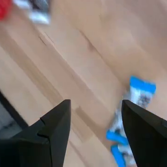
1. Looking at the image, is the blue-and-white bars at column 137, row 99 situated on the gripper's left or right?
Right
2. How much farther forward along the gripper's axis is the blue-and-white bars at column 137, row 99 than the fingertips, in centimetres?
Approx. 6.8 centimeters
